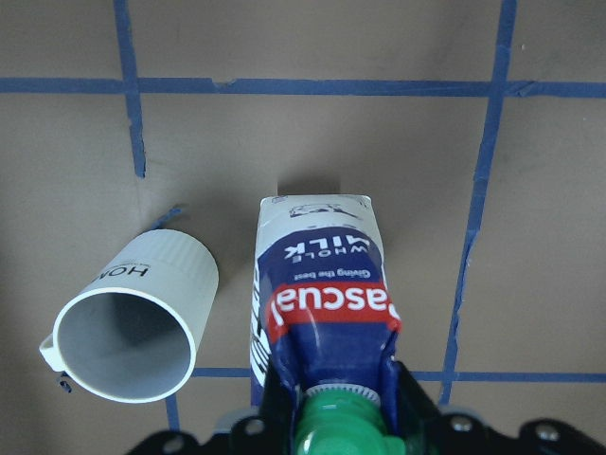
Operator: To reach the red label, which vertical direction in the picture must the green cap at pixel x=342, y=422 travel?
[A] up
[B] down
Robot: A
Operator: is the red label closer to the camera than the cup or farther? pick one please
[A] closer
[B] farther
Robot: A
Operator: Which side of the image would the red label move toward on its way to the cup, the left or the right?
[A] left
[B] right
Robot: A
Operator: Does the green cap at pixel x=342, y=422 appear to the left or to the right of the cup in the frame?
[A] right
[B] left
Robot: A
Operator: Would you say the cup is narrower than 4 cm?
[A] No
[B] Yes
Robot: A
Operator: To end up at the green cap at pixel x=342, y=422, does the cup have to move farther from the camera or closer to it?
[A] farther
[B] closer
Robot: B
